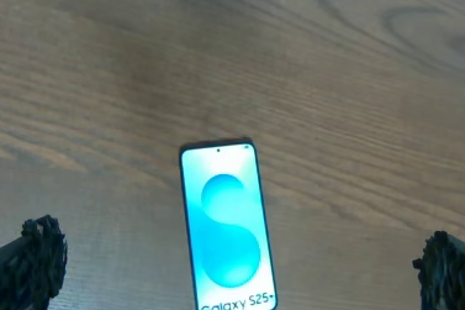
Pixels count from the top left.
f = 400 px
The three-part move needed to put the fingertips on the phone at (234, 289) is 0.3 in to the left, 8.9 in down and 7.2 in forward.
